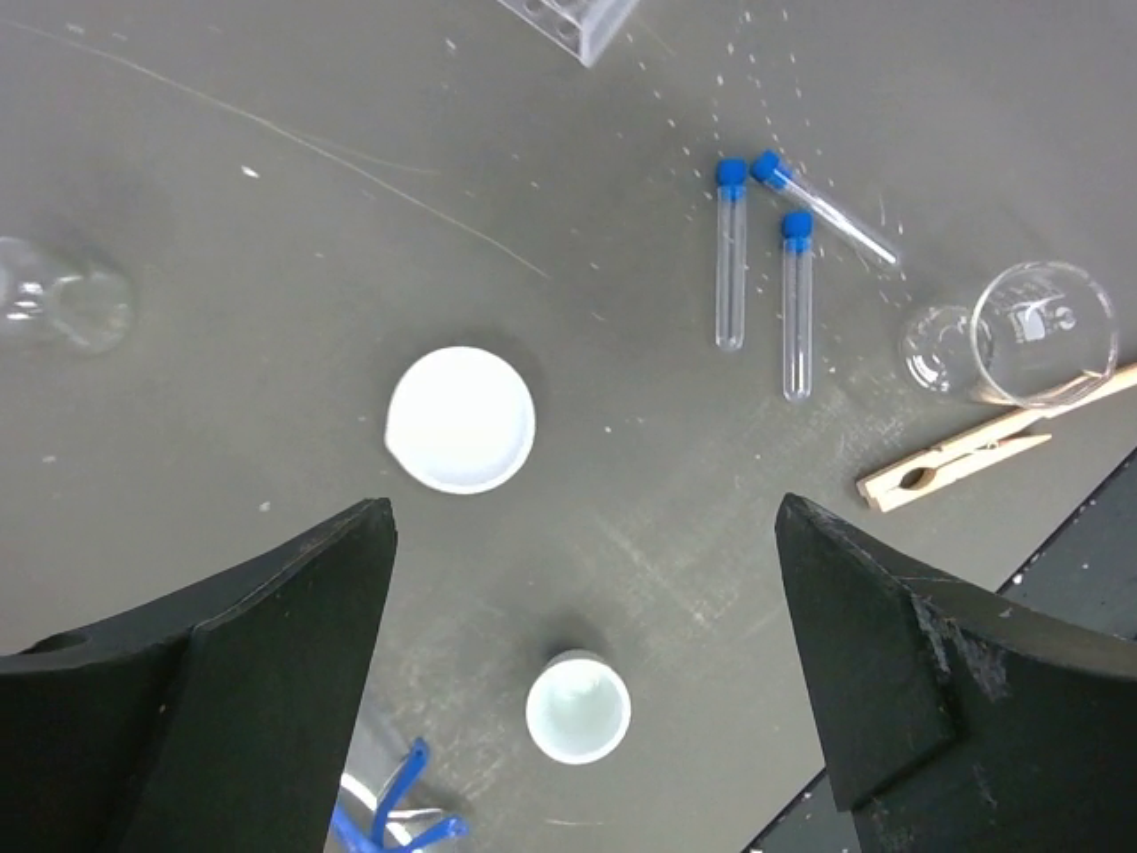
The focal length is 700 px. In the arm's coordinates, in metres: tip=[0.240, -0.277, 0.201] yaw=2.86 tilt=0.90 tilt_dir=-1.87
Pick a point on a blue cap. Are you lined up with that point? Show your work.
Blue cap: pixel (768, 169)
Spot straight below the gripper: (582, 480)
Error right in the image ≈ 0.088 m
Error up in the image ≈ 0.144 m
Image right, in the arm's axes = (cos(yaw), sin(yaw)) = (cos(2.86), sin(2.86)) = (-0.961, 0.278)
Image up, in the arm's axes = (-sin(yaw), cos(yaw)) = (-0.278, -0.961)
Move = error right × image right + error up × image up = 0.088 × (-0.961, 0.278) + 0.144 × (-0.278, -0.961) = (-0.125, -0.114) m
New position = tip + move = (0.240, -0.277) + (-0.125, -0.114) = (0.115, -0.391) m
Distance to move = √((-0.125)² + (-0.114)²) = 0.169 m
Lined up (within 0.02 m)? 0.169 ≥ 0.02, so no
